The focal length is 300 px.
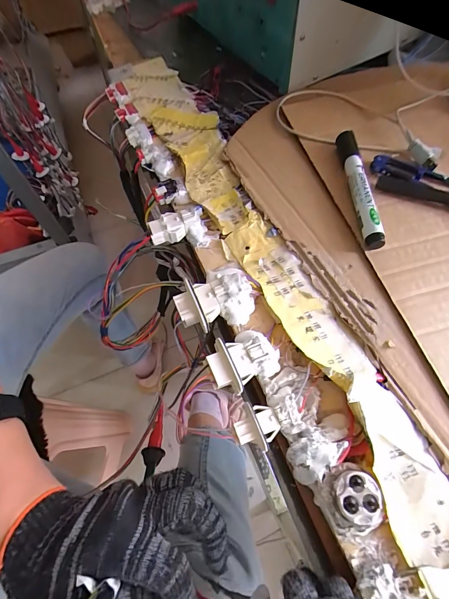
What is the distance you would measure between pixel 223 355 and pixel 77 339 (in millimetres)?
971

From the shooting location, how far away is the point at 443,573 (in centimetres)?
16.6

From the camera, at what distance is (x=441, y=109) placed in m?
0.35

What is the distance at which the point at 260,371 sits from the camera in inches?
8.57

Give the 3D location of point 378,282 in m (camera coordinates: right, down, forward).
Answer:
(0.129, -0.014, 0.253)

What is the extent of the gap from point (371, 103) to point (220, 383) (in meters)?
0.40

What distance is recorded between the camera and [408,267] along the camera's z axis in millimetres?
258

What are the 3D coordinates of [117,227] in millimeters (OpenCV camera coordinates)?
(-475, -317, 1341)

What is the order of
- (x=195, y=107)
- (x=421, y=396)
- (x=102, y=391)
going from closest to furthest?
1. (x=421, y=396)
2. (x=195, y=107)
3. (x=102, y=391)

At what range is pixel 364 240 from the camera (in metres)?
0.26

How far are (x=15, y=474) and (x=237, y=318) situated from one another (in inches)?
8.21

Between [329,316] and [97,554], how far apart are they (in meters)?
0.22

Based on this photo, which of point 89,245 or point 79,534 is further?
point 89,245

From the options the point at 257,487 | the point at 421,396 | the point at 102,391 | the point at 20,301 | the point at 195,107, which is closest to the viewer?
the point at 421,396

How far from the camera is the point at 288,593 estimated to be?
170 millimetres

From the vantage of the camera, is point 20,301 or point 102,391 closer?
point 20,301

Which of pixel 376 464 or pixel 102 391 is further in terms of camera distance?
pixel 102 391

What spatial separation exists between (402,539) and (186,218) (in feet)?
0.88

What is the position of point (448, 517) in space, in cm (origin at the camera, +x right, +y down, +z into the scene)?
(13.5, 13.1, 18.2)

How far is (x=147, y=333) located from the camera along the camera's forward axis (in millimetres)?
508

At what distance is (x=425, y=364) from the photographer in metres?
0.22

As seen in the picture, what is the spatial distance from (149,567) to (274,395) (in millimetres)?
129

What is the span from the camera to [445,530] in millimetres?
179
